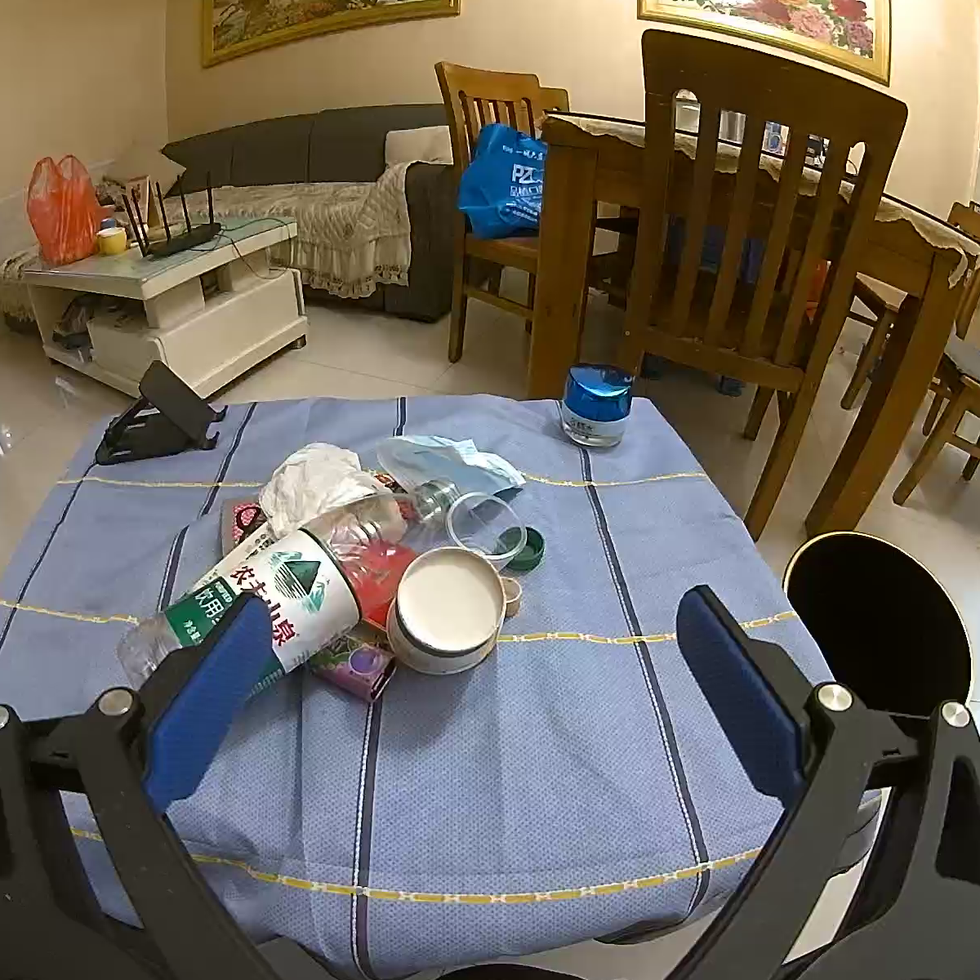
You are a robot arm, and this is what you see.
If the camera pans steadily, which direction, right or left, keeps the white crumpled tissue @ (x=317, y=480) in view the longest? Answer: left
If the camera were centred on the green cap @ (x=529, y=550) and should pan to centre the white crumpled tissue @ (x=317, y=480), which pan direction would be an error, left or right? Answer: right
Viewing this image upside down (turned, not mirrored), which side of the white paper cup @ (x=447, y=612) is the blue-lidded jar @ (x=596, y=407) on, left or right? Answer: left
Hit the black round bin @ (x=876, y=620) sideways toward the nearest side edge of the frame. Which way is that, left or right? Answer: right
